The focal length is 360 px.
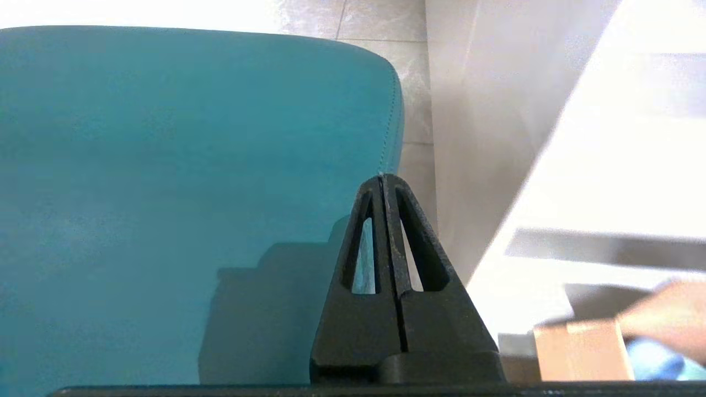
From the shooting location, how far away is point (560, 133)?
11.43 inches

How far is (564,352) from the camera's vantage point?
22.56 inches

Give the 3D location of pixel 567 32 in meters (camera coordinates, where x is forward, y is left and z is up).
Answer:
(0.286, -0.172, 0.135)

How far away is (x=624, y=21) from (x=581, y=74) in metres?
0.044

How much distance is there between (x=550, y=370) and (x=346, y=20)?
1.494m

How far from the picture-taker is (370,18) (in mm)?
1562

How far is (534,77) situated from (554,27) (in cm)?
4.9

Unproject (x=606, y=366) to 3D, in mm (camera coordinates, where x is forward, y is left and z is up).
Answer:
(526, -375, -247)

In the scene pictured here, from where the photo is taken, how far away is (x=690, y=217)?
0.359m

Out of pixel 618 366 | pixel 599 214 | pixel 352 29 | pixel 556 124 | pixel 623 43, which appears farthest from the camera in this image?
pixel 352 29

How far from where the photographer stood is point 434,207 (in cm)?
92.4

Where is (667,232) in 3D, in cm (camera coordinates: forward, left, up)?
(35.5, -31.3, -3.2)

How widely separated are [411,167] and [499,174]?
1.987 feet

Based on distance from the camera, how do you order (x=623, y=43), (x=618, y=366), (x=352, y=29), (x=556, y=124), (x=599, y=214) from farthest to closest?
(x=352, y=29) → (x=618, y=366) → (x=599, y=214) → (x=556, y=124) → (x=623, y=43)

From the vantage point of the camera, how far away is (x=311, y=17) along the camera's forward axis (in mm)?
1591

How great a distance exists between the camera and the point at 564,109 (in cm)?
28.1

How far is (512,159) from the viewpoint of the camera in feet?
1.305

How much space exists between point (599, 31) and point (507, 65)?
20.5 cm

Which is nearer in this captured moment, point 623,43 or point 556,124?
point 623,43

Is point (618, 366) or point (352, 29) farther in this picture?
point (352, 29)

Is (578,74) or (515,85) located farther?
(515,85)

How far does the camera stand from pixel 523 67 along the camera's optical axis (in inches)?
15.07

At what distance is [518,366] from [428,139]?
67.2 cm
